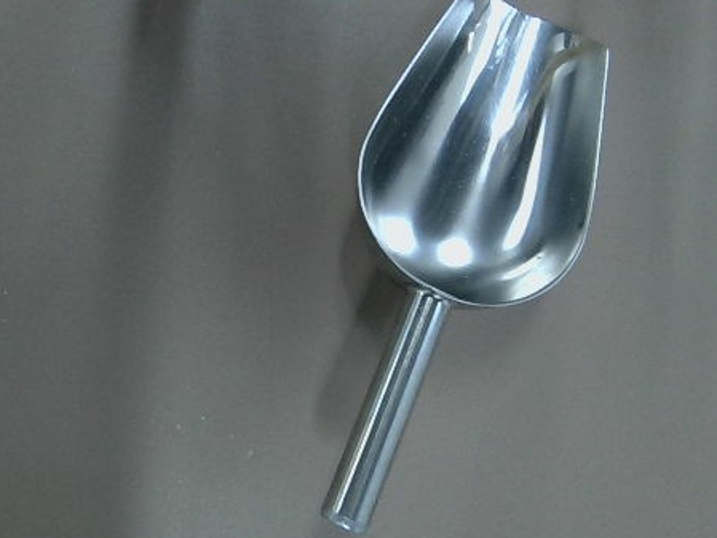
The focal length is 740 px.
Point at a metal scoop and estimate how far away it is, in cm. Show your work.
Position in the image: (479, 152)
Opposite edges: (324, 503), (555, 24)
Span in the image = √((555 - 324)² + (503 - 24)²) = 532 px
Actual span ≈ 23.0 cm
Distance from the camera = focal length · actual span / span in the image = 740 · 23.0 / 532 = 32.0 cm
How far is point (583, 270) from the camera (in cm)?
33.5
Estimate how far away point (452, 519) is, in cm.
32.8
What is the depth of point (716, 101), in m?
0.342
